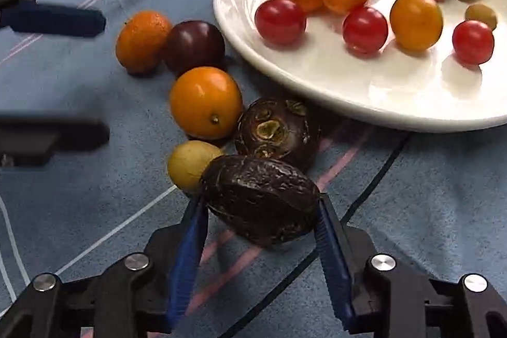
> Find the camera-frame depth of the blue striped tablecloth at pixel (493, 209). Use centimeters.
12.3 centimeters, roughly.
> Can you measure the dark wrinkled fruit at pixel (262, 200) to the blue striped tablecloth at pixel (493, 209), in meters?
Around 0.117 meters.
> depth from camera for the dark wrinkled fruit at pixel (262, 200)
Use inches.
That's 4.2 inches.
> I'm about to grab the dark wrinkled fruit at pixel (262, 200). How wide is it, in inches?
About 1.7 inches, judging by the image.
